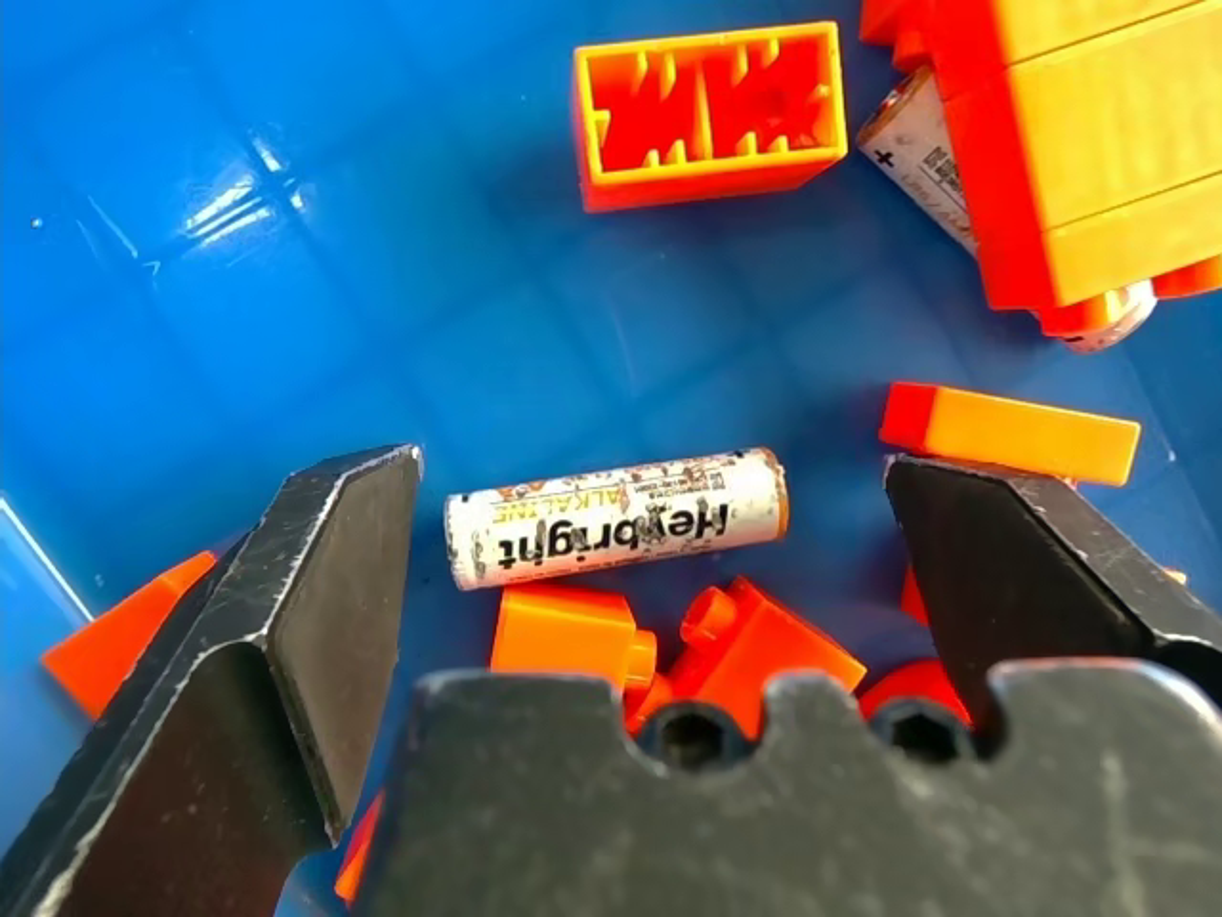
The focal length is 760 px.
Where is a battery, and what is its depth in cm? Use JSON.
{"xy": [600, 520], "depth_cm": 10.5}
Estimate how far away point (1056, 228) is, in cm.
9.2
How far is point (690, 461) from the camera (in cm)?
11.0
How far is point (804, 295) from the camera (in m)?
0.117
